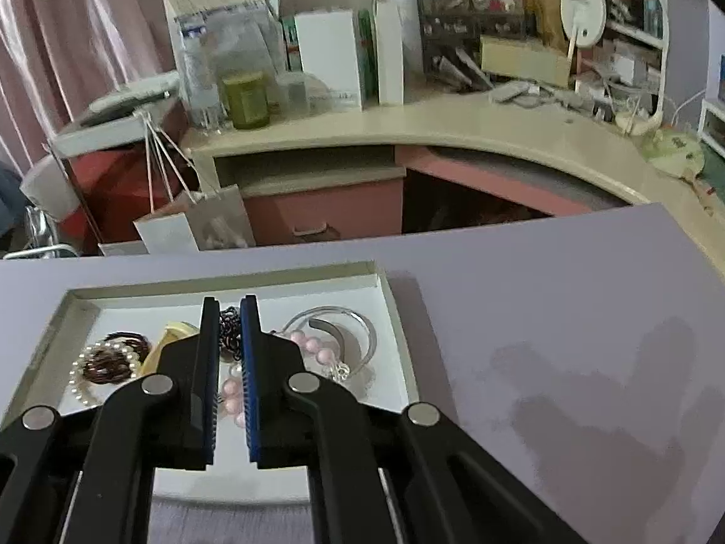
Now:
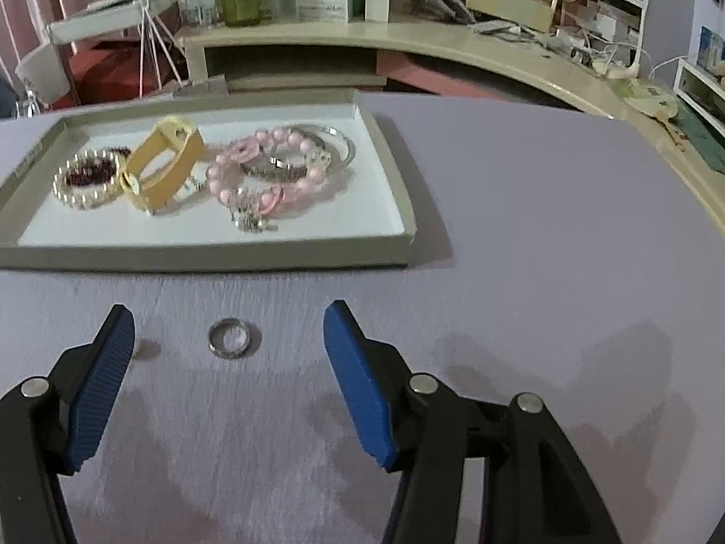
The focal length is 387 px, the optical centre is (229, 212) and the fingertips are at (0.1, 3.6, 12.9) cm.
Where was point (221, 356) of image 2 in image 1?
out of view
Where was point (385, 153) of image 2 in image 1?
[406, 353]
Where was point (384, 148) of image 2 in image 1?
[405, 345]
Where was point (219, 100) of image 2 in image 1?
[234, 276]
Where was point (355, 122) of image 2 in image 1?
[376, 295]
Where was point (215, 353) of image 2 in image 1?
out of view
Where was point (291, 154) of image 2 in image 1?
[309, 354]
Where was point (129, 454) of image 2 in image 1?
out of view
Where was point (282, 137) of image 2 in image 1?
[300, 342]
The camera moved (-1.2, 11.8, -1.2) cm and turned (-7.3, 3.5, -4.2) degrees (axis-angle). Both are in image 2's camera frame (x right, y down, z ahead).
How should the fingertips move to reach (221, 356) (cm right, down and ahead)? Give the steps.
Match in image 1: out of view, so can't triangulate
Depth ≈ 17.9 cm
Right of the camera ≈ -0.4 cm
Down from the camera ≈ 7.0 cm
From the fingertips = (right, down, depth) - fingertips = (-0.4, 7.0, 17.9) - (0.1, 3.6, 12.9) = (-0.5, 3.4, 5.0) cm
Would the fingertips close on that exact spot? no
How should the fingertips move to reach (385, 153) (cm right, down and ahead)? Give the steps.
Match in image 1: (406, 353)
Lens distortion: too large to triangulate
Depth ≈ 25.8 cm
Right of the camera ≈ 11.1 cm
Down from the camera ≈ -4.2 cm
From the fingertips = (right, down, depth) - fingertips = (11.1, -4.2, 25.8) - (0.1, 3.6, 12.9) = (11.0, -7.8, 12.9) cm
Would the fingertips close on that exact spot? no
